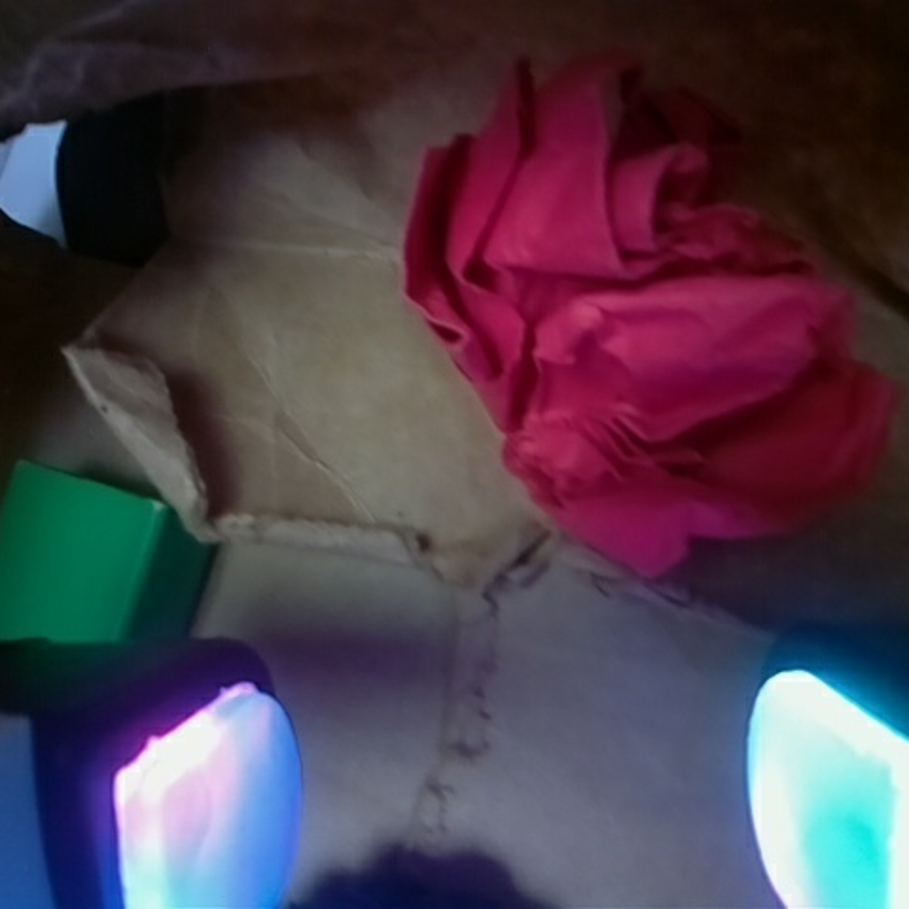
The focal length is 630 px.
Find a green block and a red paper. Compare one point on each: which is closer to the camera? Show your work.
Green block: pixel (89, 559), depth: about 8.8 cm
Red paper: pixel (650, 341), depth: about 6.4 cm
Depths: 6.4 < 8.8
Closer to the camera: red paper
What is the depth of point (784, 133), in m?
0.09
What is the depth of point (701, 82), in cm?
8.4
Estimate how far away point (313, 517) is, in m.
0.09
